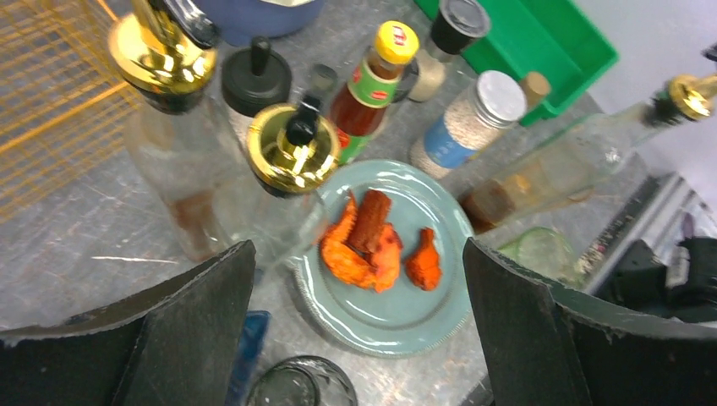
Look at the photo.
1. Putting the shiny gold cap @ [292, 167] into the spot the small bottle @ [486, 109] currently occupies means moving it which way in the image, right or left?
right
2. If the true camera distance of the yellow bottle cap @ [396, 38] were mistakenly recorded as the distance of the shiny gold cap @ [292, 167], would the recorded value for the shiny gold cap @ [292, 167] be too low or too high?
too high
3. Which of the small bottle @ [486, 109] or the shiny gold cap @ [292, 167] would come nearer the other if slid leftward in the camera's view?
the small bottle
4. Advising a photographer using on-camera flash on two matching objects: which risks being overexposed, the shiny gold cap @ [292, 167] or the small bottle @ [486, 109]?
the shiny gold cap
